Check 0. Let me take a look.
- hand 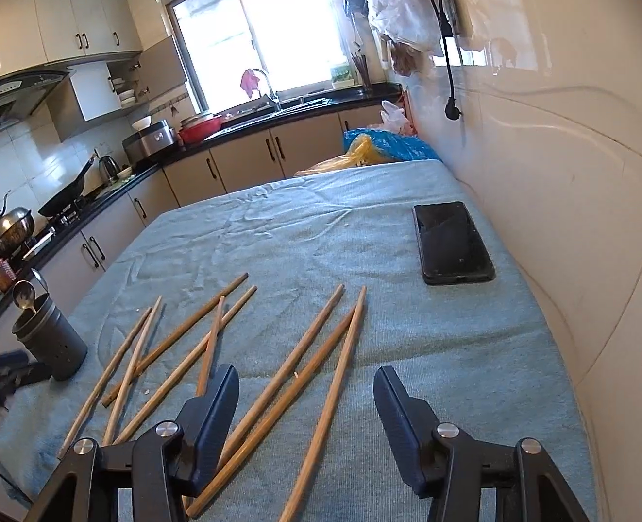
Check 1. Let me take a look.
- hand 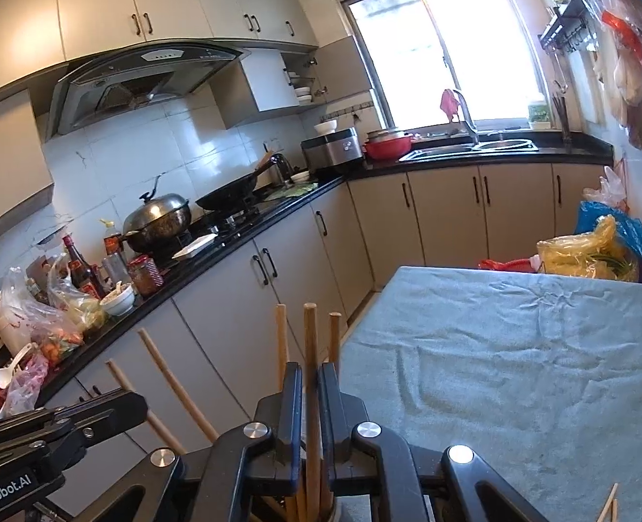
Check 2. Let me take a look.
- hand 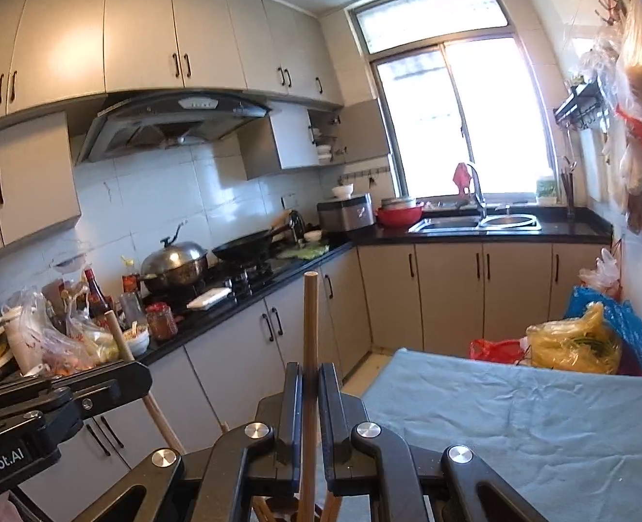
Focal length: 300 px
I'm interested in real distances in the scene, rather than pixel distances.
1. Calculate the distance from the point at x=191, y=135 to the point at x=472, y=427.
approx. 1657 millimeters
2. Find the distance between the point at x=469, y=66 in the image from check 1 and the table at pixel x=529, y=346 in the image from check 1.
approx. 1852 millimeters
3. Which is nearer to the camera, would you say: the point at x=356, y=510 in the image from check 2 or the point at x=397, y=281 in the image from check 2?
the point at x=356, y=510 in the image from check 2
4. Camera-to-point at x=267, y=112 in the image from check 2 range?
approx. 1299 millimeters
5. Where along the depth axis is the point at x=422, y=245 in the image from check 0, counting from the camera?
approx. 327 millimeters
